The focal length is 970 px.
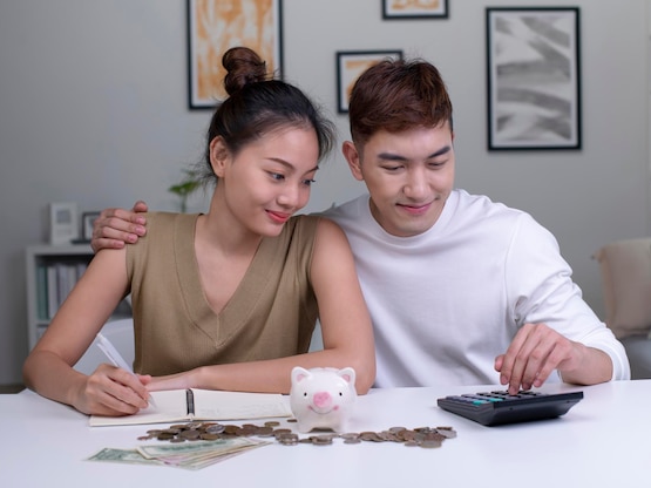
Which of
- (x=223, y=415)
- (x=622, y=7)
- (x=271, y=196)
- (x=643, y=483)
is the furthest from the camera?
(x=622, y=7)

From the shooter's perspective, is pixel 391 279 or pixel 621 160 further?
pixel 621 160

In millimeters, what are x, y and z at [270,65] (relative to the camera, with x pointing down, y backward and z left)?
(-906, -4903, 279)

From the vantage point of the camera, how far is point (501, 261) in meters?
1.97

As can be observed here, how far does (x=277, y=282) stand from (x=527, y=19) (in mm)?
3484

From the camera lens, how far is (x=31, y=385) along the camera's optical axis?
1.72 m

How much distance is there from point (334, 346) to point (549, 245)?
0.54 meters

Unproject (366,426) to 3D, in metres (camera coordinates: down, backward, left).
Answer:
(0.26, -1.36, -0.06)

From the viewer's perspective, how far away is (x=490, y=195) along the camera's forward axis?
501 centimetres

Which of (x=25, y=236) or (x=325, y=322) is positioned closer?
(x=325, y=322)

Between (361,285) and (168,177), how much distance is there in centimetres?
315

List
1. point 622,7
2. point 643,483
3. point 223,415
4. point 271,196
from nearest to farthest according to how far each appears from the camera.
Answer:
point 643,483
point 223,415
point 271,196
point 622,7

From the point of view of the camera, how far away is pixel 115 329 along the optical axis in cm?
215

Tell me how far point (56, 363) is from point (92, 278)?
22cm

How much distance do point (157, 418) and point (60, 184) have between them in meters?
3.84

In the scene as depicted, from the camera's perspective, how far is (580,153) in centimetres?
503

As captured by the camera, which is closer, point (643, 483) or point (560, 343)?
point (643, 483)

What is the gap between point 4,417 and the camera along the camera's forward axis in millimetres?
1481

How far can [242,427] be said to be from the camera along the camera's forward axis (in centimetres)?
132

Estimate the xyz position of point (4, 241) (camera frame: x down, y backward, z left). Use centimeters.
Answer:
(-2, -510, 169)

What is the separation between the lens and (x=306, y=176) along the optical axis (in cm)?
179

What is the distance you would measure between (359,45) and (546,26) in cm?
97

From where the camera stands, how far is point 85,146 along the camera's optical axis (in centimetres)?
502
